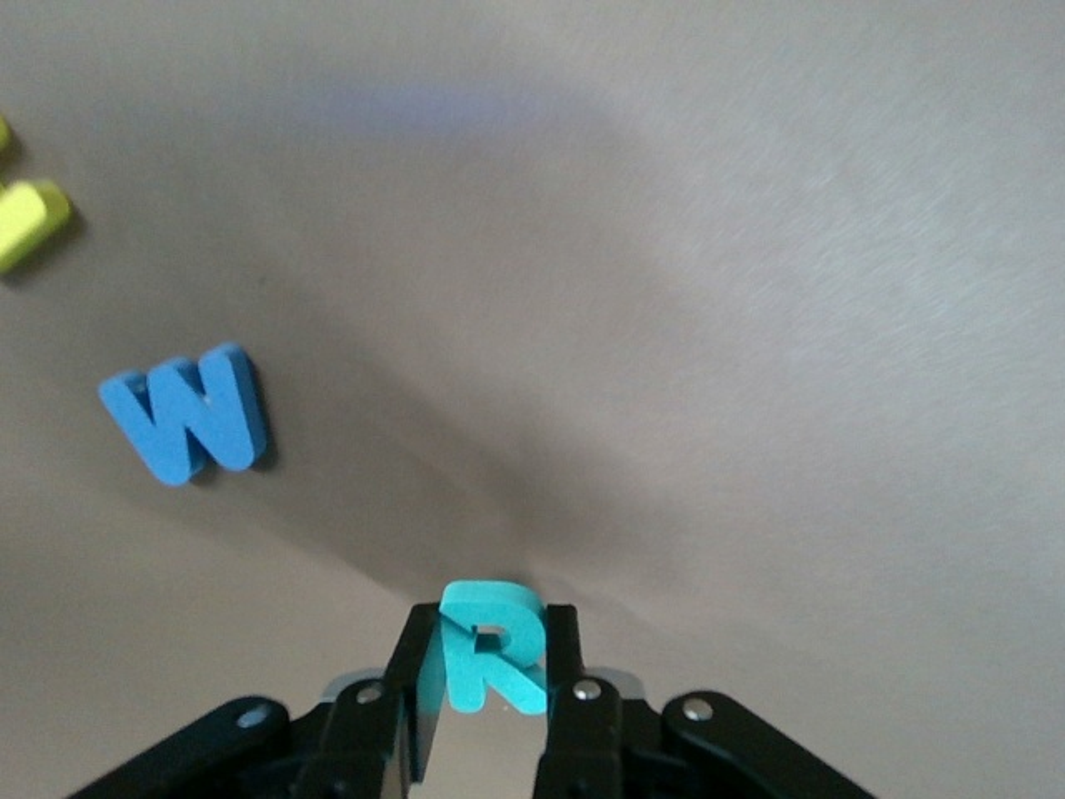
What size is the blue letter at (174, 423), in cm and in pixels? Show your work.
Actual size: about 3.7 cm
Endpoints: (126, 437), (256, 400)
Size in pixels = sqrt((256 - 126)^2 + (437 - 400)^2) = 135 px
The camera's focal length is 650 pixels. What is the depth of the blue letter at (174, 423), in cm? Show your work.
Depth = focal length * actual size / size in pixels = 650 * 3.7 / 135 = 17.8 cm
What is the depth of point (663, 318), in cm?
15.3
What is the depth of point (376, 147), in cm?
14.6
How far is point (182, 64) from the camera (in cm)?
14.4
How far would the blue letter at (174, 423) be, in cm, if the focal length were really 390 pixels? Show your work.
Depth = focal length * actual size / size in pixels = 390 * 3.7 / 135 = 10.7 cm
